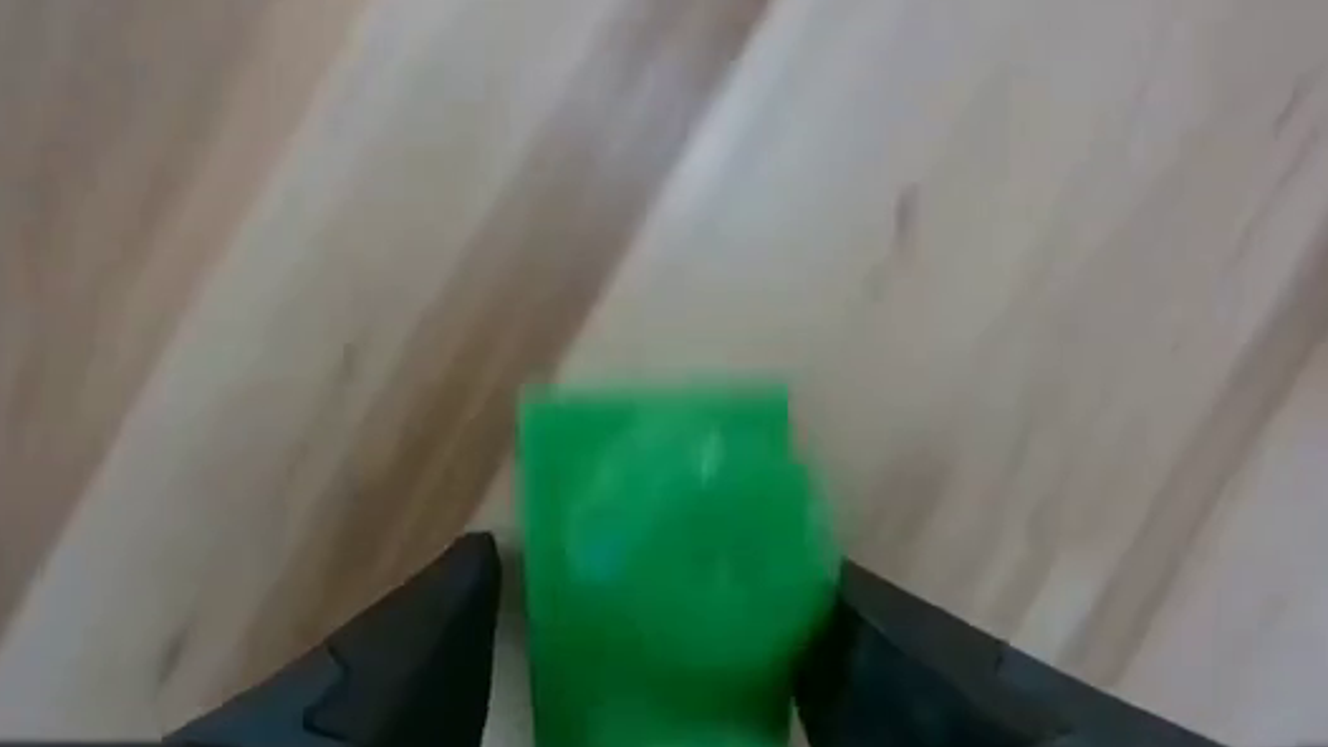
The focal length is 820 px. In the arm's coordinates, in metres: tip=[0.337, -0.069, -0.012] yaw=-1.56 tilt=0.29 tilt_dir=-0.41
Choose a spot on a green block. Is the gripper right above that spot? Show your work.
Green block: pixel (662, 548)
Where the gripper would land: (646, 583)
Gap right in the image ≈ -0.005 m
Gap up in the image ≈ 0.012 m
Image right, in the arm's axes = (cos(yaw), sin(yaw)) = (cos(-1.56), sin(-1.56)) = (0.011, -1.000)
Image up, in the arm's axes = (-sin(yaw), cos(yaw)) = (1.000, 0.011)
Move = gap right * image right + gap up * image up = -0.005 * (0.011, -1.000) + 0.012 * (1.000, 0.011) = (0.012, 0.005) m
New position = tip + move = (0.337, -0.069) + (0.012, 0.005) = (0.349, -0.064) m
Distance to move = sqrt(0.012^2 + 0.005^2) = 0.013 m
Lined up (within 0.02 m)? 0.013 < 0.02, so yes
